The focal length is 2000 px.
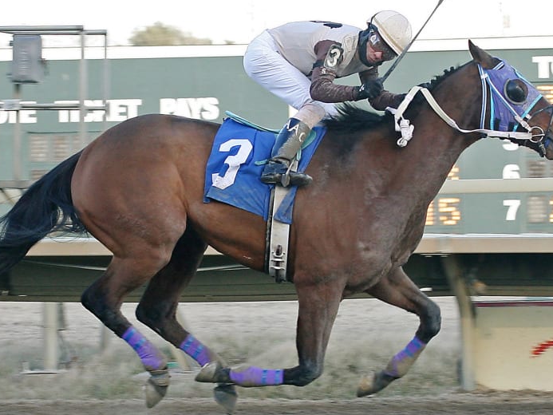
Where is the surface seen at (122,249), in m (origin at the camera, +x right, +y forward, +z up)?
(-0.78, 10.15, -0.21)

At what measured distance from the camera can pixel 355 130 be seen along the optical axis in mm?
10217

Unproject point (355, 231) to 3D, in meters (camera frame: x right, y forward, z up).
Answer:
(0.38, 9.65, -0.12)

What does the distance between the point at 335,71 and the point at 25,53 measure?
4.99m

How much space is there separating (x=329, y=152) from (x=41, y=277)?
11.0 ft

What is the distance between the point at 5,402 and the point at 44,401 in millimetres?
336

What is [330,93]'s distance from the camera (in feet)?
32.0

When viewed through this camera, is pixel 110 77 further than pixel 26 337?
Yes

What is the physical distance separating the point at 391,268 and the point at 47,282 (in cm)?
353

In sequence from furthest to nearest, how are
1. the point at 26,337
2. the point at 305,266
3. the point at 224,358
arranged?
the point at 26,337 → the point at 224,358 → the point at 305,266

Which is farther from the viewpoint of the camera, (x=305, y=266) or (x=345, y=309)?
(x=345, y=309)

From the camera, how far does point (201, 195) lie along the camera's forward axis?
10045mm

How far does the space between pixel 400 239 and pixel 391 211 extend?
0.57ft

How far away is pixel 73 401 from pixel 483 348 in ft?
8.37

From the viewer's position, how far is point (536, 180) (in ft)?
43.8

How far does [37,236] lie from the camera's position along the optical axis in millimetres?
10654

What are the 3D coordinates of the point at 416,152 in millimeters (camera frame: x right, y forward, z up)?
(694, 9913, 274)

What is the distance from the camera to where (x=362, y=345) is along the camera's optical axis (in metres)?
15.1

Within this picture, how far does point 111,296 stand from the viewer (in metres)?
10.1

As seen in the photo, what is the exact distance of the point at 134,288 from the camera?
10211 millimetres

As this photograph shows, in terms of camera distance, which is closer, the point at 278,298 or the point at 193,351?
the point at 193,351

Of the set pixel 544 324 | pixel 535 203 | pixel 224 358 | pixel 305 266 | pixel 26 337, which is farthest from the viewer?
pixel 535 203

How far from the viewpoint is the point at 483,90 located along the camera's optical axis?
9878 mm
